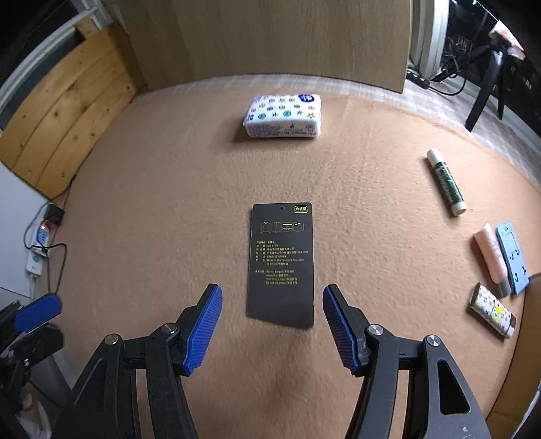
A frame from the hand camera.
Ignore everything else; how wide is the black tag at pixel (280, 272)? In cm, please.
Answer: 4.9 cm
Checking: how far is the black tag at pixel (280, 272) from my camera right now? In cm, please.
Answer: 15.4 cm
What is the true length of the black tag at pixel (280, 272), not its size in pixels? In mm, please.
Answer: 96 mm
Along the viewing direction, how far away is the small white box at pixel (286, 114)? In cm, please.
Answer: 17.6 cm
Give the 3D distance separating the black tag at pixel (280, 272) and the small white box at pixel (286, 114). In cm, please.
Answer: 14.4 cm
